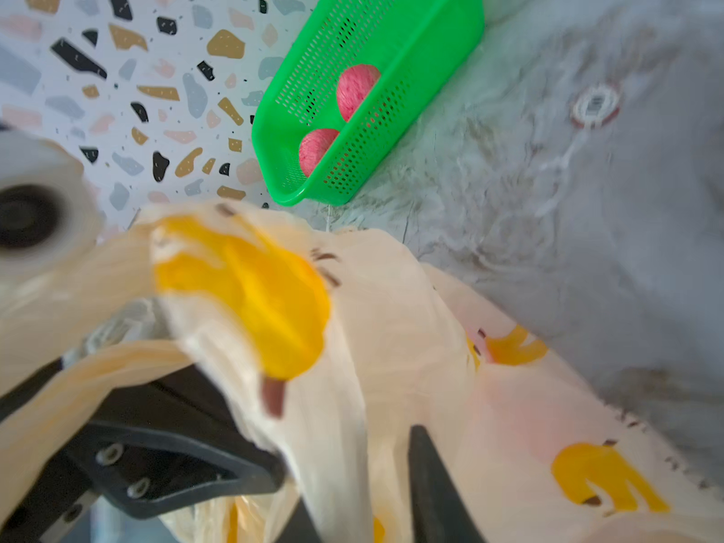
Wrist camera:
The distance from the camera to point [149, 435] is 10.5 cm.
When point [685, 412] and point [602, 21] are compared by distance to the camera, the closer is point [685, 412].
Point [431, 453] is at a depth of 7.9 cm.
